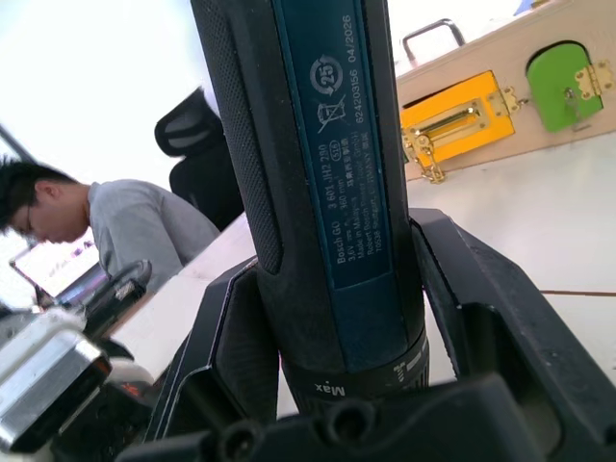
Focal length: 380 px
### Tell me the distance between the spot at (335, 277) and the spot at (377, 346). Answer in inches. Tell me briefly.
About 0.8 inches apart.

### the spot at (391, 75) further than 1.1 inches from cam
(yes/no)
yes

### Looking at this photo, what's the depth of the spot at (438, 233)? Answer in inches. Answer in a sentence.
I'd say 2.8 inches.

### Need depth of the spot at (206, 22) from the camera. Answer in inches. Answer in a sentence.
It's 2.4 inches away.

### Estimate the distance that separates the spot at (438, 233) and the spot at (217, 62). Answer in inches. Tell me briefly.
Somewhere around 1.9 inches.

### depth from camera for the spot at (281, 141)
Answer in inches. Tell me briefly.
Depth: 2.4 inches.

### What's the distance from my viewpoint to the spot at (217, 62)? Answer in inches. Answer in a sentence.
The spot at (217, 62) sits about 2.4 inches away.

